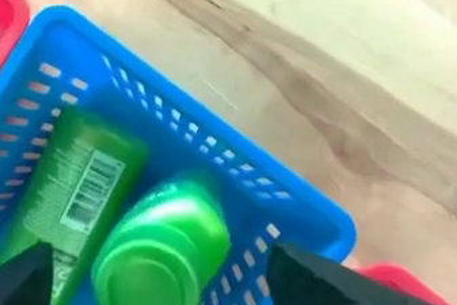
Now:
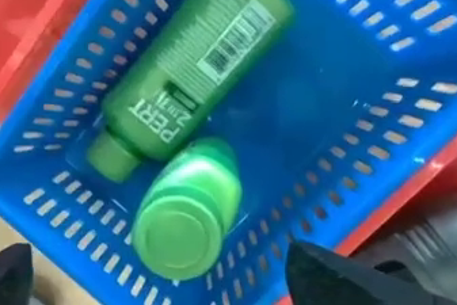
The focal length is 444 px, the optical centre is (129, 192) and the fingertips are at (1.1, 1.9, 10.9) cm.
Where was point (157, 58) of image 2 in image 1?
[24, 221]
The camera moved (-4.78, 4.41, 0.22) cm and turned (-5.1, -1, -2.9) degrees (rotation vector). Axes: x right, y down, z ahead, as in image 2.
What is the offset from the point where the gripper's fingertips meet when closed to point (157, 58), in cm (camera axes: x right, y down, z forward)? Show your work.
In image 1: (24, 221)
Lens distortion: small
Corrected for the turn = (24, 221) rotated by (5.1, 1, 2.9) degrees = (32, 176)
Disparity in x = 32 - 157 = -125 px
Pixels from centre = 32 - 129 = -97 px
Depth = (focal length * move right - pixels from centre * move ahead) / disparity = (444 * (-4.78) - (-97) * 0.22) / (-125) = (-2122.32 - (-21.34)) / (-125) = -2100.98 / (-125) = 16.8 cm
Right of the camera = (x - centre x) * depth / focal length = (157 - 129) * 16.8 / 444 = 1.1 cm
Down from the camera = (y - centre y) * depth / focal length = (58 - 192) * 16.8 / 444 = -5.1 cm
From the fingertips = (right, down, depth) - fingertips = (1.1, -5.1, 16.8) - (1.1, 1.9, 10.9) = (0.0, -7.0, 5.9) cm
Would closing now pinch that exact spot? no
